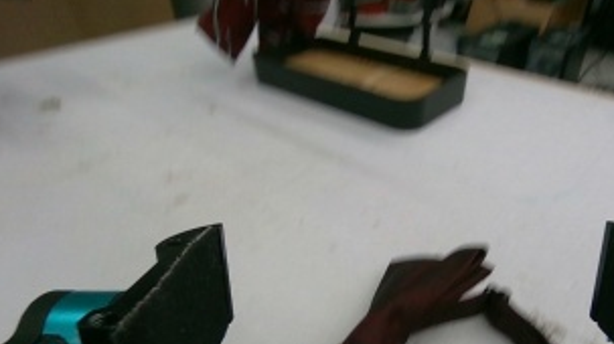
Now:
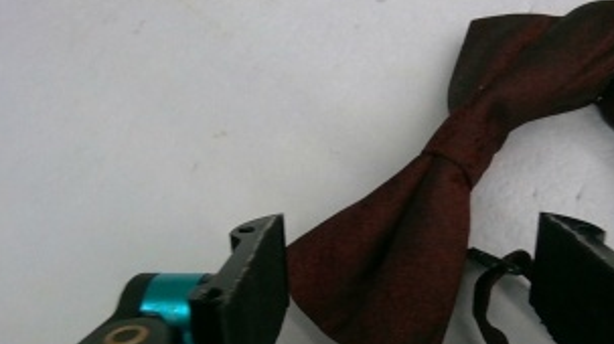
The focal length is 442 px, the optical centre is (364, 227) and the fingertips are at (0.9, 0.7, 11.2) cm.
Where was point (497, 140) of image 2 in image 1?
[400, 334]
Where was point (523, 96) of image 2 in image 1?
[413, 304]
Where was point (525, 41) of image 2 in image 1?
[418, 273]
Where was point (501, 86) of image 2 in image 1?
[398, 298]
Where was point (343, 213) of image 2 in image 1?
out of view
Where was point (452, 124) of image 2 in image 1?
[367, 321]
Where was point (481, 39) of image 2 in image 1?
[393, 273]
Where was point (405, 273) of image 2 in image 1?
out of view
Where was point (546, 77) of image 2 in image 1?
[427, 293]
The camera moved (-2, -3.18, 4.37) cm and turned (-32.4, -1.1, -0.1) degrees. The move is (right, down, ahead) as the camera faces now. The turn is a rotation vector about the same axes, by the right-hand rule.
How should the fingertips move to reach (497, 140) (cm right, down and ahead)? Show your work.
In image 1: (400, 334)
Lens distortion: small
Corrected for the turn = (400, 334) rotated by (32.4, 1.1, 0.1) degrees = (410, 77)
Parallax in x = 410 - 497 = -87 px
Pixels from centre = 410 - 364 = 46 px
Depth = (focal length * move right - pixels from centre * move ahead) / parallax = (442 * (-2) - 46 * 4.37) / (-87) = (-884 - 201.02) / (-87) = -1085.02 / (-87) = 12.5 cm
Right of the camera = (x - centre x) * depth / focal length = (497 - 364) * 12.5 / 442 = 3.8 cm
Down from the camera = (y - centre y) * depth / focal length = (140 - 227) * 12.5 / 442 = -2.5 cm
Offset = (right, down, depth) - fingertips = (3.8, -2.5, 12.5) - (0.9, 0.7, 11.2) = (2.9, -3.2, 1.3) cm
Between the fingers? no
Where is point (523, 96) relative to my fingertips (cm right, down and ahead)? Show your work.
In image 1: (413, 304)
Lens distortion: small
Corrected for the turn = (413, 304) rotated by (32.4, 1.1, 0.1) degrees = (425, 44)
Parallax in x = 425 - 523 = -98 px
Pixels from centre = 425 - 364 = 61 px
Depth = (focal length * move right - pixels from centre * move ahead) / parallax = (442 * (-2) - 61 * 4.37) / (-98) = (-884 - 266.57) / (-98) = -1150.57 / (-98) = 11.7 cm
Right of the camera = (x - centre x) * depth / focal length = (523 - 364) * 11.7 / 442 = 4.2 cm
Down from the camera = (y - centre y) * depth / focal length = (96 - 227) * 11.7 / 442 = -3.5 cm
Offset = (right, down, depth) - fingertips = (4.2, -3.5, 11.7) - (0.9, 0.7, 11.2) = (3.3, -4.2, 0.5) cm
Between the fingers? no
